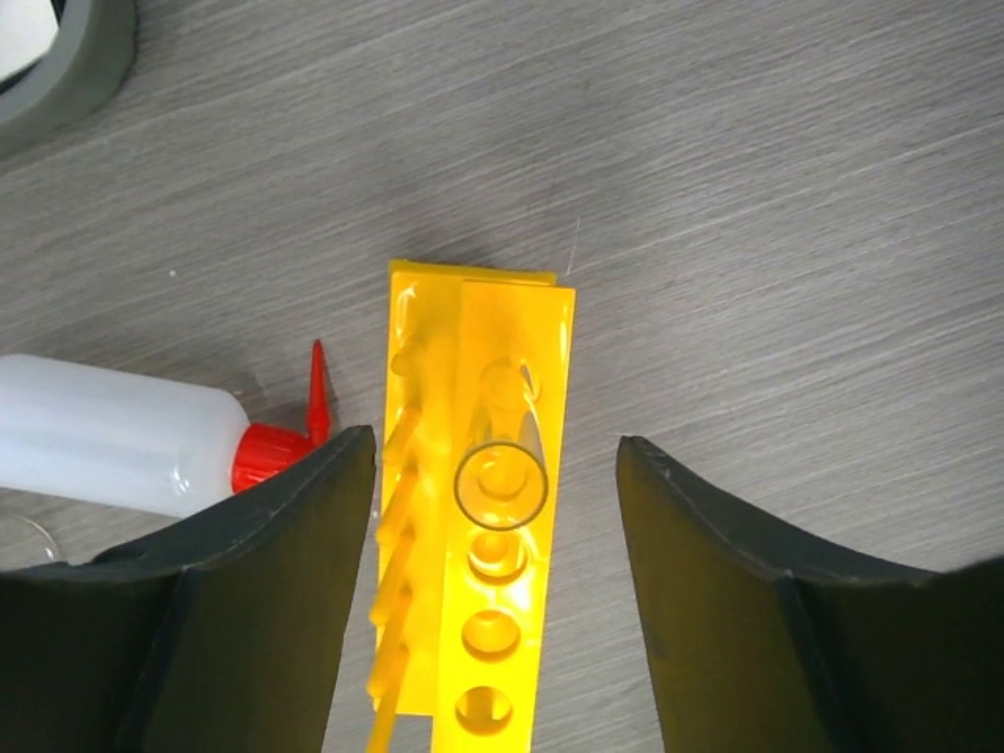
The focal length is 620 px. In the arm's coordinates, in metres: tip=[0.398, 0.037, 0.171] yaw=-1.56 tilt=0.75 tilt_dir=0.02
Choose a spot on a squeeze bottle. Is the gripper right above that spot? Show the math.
Squeeze bottle: pixel (91, 435)
Where the gripper would land: (496, 414)
Offset right in the picture ≈ -0.167 m
Offset up in the picture ≈ -0.020 m
Picture right, in the arm's axes = (cos(yaw), sin(yaw)) = (cos(-1.56), sin(-1.56)) = (0.011, -1.000)
Picture up, in the arm's axes = (-sin(yaw), cos(yaw)) = (1.000, 0.011)
Move = offset right × picture right + offset up × picture up = -0.167 × (0.011, -1.000) + (-0.020) × (1.000, 0.011) = (-0.022, 0.167) m
Goal = tip + move = (0.398, 0.037) + (-0.022, 0.167) = (0.376, 0.204) m
Distance to move = √((-0.022)² + 0.167²) = 0.168 m
Lined up (within 0.02 m)? 0.168 ≥ 0.02, so no
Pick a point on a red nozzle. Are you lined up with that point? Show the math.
Red nozzle: pixel (270, 447)
Where the gripper would land: (496, 414)
Offset right in the picture ≈ -0.098 m
Offset up in the picture ≈ -0.029 m
Picture right, in the arm's axes = (cos(yaw), sin(yaw)) = (cos(-1.56), sin(-1.56)) = (0.011, -1.000)
Picture up, in the arm's axes = (-sin(yaw), cos(yaw)) = (1.000, 0.011)
Move = offset right × picture right + offset up × picture up = -0.098 × (0.011, -1.000) + (-0.029) × (1.000, 0.011) = (-0.030, 0.098) m
Goal = tip + move = (0.398, 0.037) + (-0.030, 0.098) = (0.368, 0.135) m
Distance to move = √((-0.030)² + 0.098²) = 0.102 m
Lined up (within 0.02 m)? 0.102 ≥ 0.02, so no
